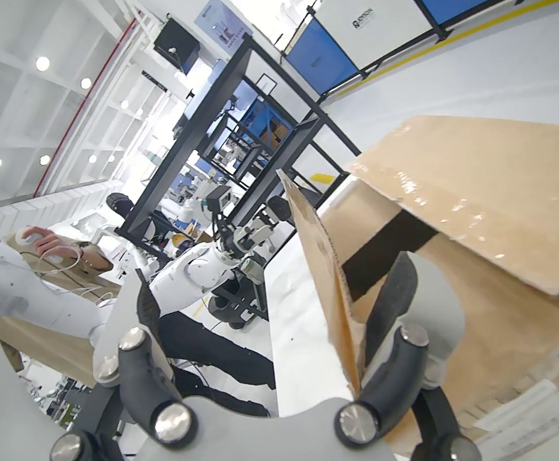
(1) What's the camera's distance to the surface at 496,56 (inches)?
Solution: 60.1 inches
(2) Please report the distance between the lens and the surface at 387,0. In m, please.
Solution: 2.293 metres
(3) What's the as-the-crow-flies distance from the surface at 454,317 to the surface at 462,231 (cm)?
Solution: 13.6 centimetres
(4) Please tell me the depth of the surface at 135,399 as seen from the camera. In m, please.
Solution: 0.061 metres
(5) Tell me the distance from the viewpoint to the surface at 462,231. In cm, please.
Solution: 18.2 centimetres
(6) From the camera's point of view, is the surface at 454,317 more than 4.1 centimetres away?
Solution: yes
